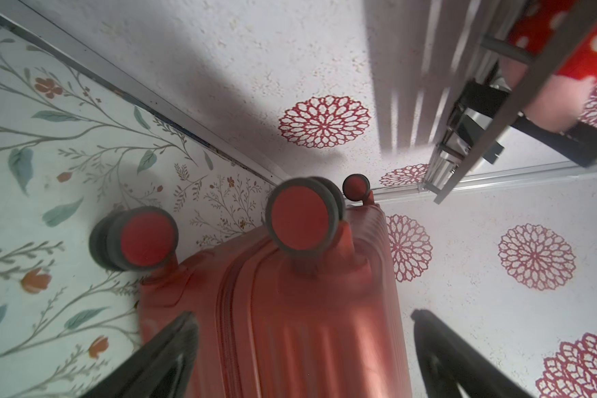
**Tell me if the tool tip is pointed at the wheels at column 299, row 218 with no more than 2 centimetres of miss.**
Yep

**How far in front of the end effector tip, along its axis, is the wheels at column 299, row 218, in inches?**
2.7 inches

